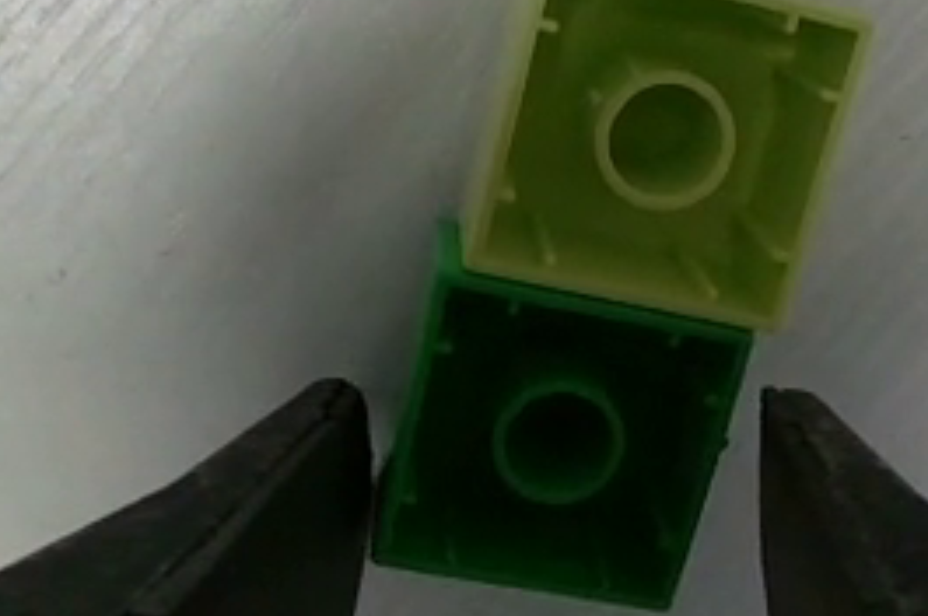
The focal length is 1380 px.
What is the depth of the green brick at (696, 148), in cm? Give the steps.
Real size ≈ 3.1 cm
Opposite edges: (506, 98), (821, 182)
Size in the image = √((821 - 506)² + (182 - 98)²) = 326 px
Distance from the camera = focal length · real size / size in the image = 1380 · 3.1 / 326 = 13.1 cm
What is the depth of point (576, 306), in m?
0.131
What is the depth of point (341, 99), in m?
0.145
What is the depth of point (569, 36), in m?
0.126
